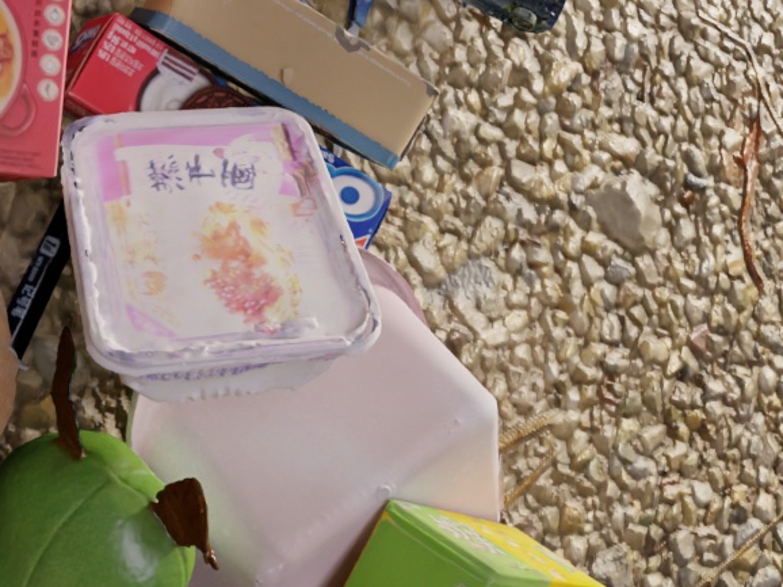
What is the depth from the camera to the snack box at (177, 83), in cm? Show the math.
Opposite edges: (68, 53), (390, 201)
Actual span across the line of sight ≈ 20.7 cm
Apparent span = √((390 - 68)² + (201 - 53)²) = 354 px
Focal length ≈ 1240 px
Depth = focal length · actual span / apparent span = 1240 · 20.7 / 354 = 72.5 cm
